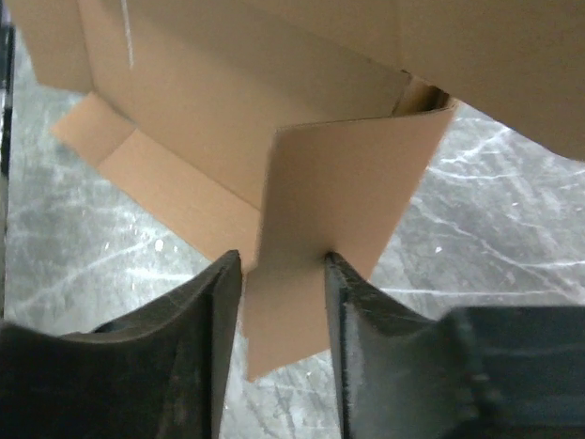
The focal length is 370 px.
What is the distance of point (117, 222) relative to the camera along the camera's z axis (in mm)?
322

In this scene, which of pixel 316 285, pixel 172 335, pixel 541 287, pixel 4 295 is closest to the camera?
pixel 172 335

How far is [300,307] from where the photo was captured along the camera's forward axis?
0.556 feet

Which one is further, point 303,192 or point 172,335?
point 303,192

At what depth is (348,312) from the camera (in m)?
0.088

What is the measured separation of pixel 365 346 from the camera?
0.221ft

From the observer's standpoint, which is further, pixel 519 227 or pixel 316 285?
pixel 519 227

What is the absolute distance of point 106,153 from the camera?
1.153 ft

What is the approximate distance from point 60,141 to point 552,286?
45.0 centimetres

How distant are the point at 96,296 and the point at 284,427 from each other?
0.584 ft

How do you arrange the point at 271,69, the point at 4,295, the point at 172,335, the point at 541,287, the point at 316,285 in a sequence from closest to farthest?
the point at 172,335
the point at 316,285
the point at 271,69
the point at 541,287
the point at 4,295

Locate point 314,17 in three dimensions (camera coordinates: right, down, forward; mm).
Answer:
(8, -74, 133)

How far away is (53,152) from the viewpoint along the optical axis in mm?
362

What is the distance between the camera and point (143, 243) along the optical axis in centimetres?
31.2

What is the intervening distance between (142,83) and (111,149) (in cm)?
7.5

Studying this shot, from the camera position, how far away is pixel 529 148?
0.310 metres

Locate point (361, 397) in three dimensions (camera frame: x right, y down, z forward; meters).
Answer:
(0.014, 0.035, 0.072)

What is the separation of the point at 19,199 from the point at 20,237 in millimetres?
40

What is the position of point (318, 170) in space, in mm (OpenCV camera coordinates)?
(9, -16, 121)

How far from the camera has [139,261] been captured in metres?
0.305

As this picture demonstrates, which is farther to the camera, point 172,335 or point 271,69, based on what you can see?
point 271,69

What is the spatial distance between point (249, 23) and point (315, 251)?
5.52 inches

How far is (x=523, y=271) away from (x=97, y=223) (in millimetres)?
349
